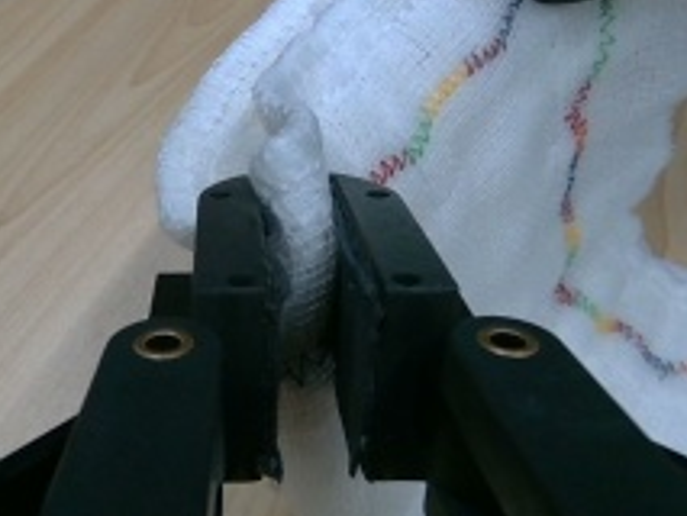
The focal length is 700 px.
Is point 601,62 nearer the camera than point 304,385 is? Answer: no
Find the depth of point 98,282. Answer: about 20.8 centimeters
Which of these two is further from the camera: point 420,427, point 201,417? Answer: point 420,427
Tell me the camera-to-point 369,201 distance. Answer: about 9.6 centimeters
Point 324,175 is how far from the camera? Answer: about 10.0 centimeters
